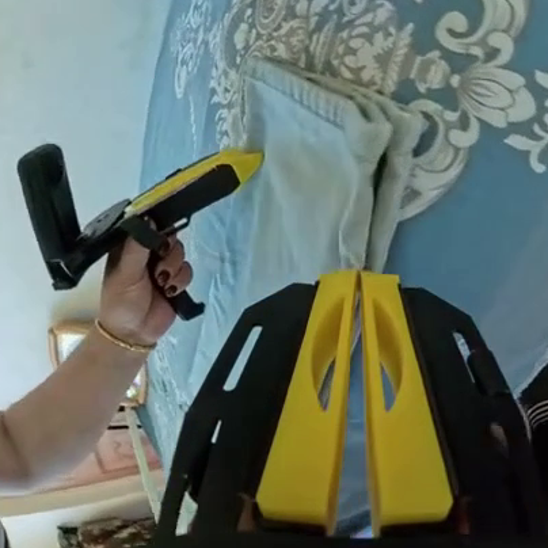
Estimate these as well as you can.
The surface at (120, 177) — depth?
49 inches.
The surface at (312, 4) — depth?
14 inches.
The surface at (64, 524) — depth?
103 inches.
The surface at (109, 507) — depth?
105 inches.
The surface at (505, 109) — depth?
8 inches.
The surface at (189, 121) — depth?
29 inches.
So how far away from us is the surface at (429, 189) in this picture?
10 inches.
